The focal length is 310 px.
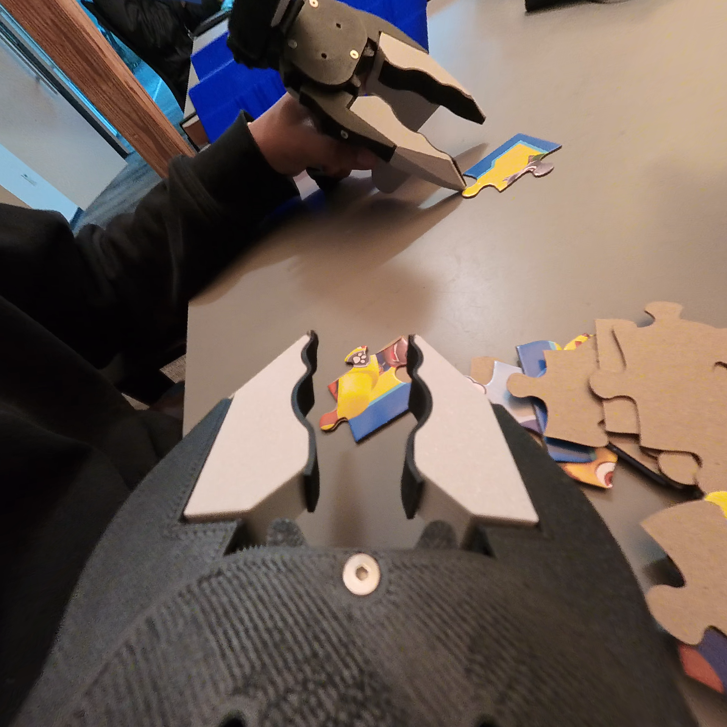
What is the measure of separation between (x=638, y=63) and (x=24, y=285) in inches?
20.85

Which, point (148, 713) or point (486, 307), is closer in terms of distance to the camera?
point (148, 713)

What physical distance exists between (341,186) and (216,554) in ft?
1.123

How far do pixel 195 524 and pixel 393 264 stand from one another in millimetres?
212

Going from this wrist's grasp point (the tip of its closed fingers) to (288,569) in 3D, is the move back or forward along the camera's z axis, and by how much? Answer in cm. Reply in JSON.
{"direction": "back", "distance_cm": 10.2}

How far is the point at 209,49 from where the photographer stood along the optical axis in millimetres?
435

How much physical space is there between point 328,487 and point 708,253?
0.231 meters

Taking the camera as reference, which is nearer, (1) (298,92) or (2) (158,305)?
(1) (298,92)

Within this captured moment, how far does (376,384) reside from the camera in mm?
186

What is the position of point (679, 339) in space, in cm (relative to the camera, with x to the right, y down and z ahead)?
(13.9, -1.1, 13.4)

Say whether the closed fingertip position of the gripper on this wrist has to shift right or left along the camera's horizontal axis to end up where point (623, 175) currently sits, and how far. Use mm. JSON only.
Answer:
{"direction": "right", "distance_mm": 169}

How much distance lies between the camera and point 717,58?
0.216 metres

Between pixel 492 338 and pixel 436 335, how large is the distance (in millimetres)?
32

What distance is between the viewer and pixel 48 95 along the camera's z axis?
3.186 meters

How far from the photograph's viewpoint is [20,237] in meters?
0.249

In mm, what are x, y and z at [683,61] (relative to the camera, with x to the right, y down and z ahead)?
(238, -225, 227)

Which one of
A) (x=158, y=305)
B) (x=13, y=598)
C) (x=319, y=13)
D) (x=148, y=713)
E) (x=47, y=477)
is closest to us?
(x=148, y=713)

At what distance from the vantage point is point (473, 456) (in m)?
0.075

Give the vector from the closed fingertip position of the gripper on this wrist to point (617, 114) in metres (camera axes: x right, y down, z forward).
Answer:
(0.188, -0.169, 0.073)

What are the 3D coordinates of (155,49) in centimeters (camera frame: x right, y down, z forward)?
(-81.3, -122.7, 119.1)

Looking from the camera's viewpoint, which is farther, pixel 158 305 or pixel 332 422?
pixel 158 305

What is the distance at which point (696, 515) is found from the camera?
0.329 feet

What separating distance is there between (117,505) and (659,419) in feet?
1.013

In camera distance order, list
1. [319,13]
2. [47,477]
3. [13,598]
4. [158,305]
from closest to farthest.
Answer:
[13,598] → [47,477] → [319,13] → [158,305]

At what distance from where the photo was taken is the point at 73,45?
1148mm

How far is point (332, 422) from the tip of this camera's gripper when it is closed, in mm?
62

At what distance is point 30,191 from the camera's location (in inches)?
115.28
